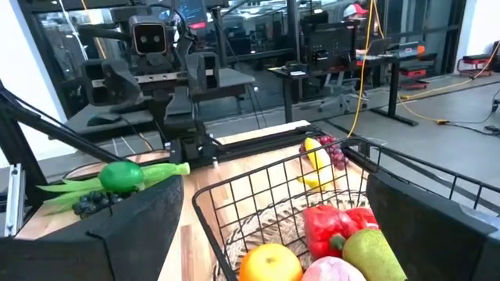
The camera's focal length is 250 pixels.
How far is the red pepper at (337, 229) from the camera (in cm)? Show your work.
Physical size ≈ 6.5 cm
Edge pixels: (306, 233), (356, 228)
Size in pixels = √((356 − 306)² + (233 − 228)²) = 50 px
Depth = focal length × physical size ÷ size in pixels = 250 × 6.5 ÷ 50 = 32.5 cm
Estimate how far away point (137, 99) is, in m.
0.34
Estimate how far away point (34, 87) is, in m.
2.82
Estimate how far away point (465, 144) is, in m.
2.27
